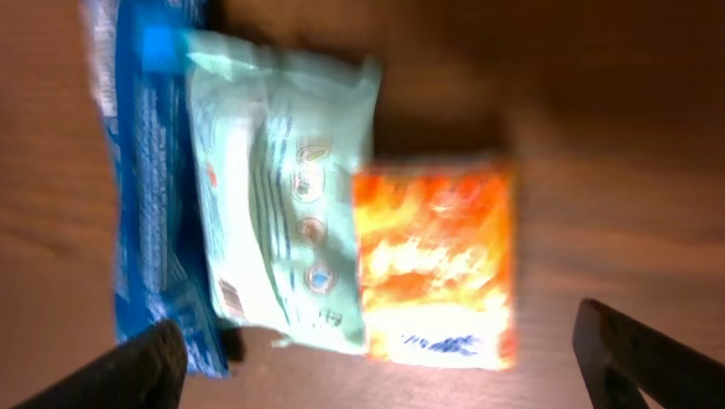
Input: How far is the spot at <500, 326> away from the spot at <574, 272>? In cm, please. Round it.
Output: Just about 4 cm.
Input: Which of the spot at <354, 342> and the spot at <26, 3> is at the greater distance from the camera?
Output: It would be the spot at <26, 3>.
Input: Where along the depth axis is the spot at <301, 384>, counting from the camera? In cm, please. Round it.
Output: Looks like 20 cm.
